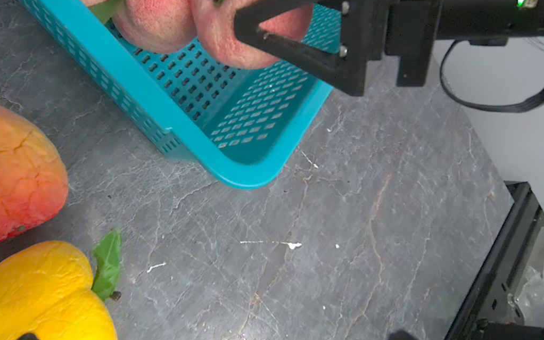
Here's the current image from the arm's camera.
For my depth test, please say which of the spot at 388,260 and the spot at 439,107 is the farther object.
The spot at 439,107
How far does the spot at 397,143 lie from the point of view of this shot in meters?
0.483 m
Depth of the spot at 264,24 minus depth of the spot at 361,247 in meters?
-0.196 m
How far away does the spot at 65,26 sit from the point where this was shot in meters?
0.157 m
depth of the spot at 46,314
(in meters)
0.156 m
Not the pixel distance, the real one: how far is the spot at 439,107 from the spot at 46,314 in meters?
0.553 m
